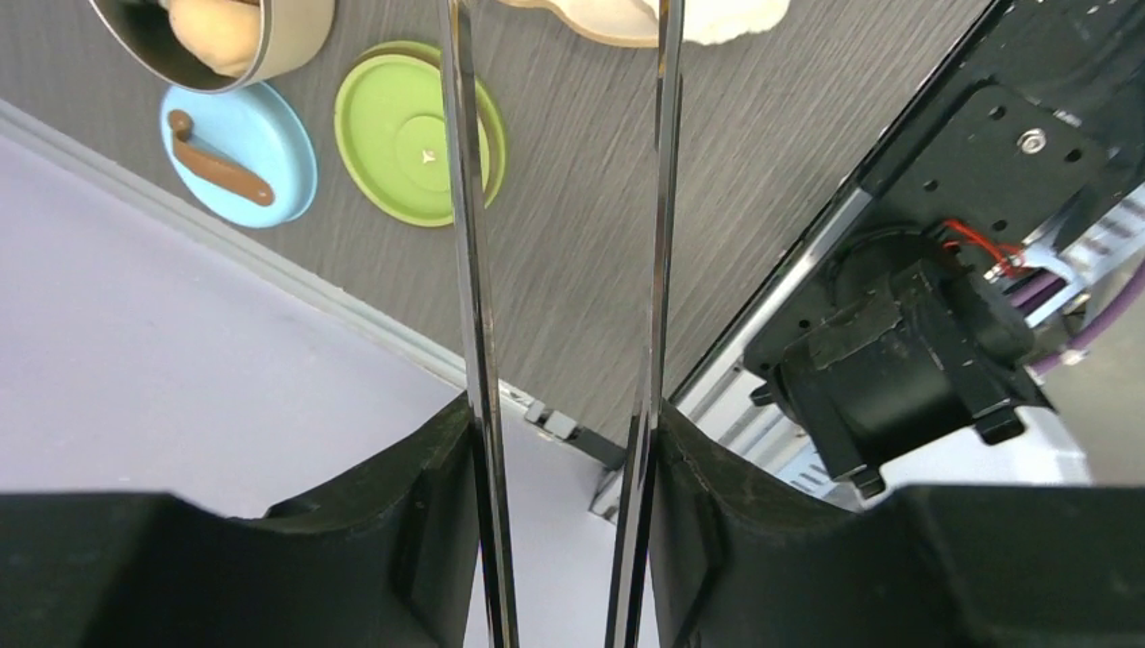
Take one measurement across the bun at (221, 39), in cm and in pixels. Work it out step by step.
True size ≈ 4.3 cm
Opposite edges: (177, 39), (258, 39)
Size in the image = 258 - 177 = 81 px
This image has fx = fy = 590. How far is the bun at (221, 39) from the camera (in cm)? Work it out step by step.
Depth = focal length × true size / size in the image = 590 × 4.3 / 81 = 31.3 cm
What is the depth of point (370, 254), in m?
0.432
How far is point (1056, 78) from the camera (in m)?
0.257
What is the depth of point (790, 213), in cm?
32.6
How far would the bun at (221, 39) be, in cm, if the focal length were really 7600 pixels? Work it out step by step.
Depth = focal length × true size / size in the image = 7600 × 4.3 / 81 = 403.5 cm
